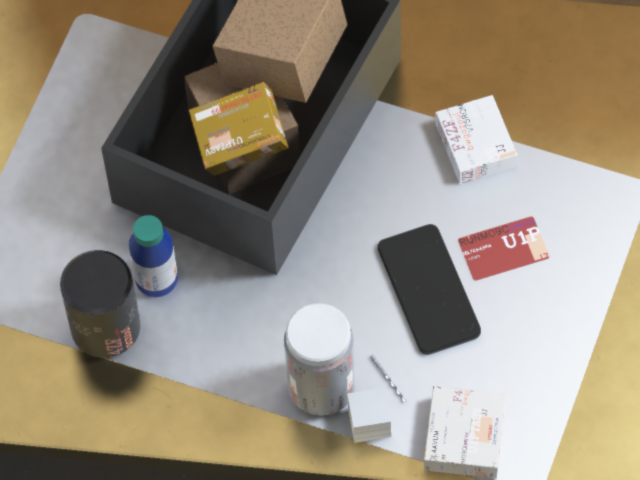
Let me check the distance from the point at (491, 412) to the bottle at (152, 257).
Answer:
0.38 m
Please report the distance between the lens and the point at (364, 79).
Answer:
3.13 m
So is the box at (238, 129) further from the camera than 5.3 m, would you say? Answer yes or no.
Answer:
No
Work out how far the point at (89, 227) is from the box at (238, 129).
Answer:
0.21 m
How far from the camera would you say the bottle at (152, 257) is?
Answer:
3.04 m
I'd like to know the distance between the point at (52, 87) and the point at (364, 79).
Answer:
0.36 m
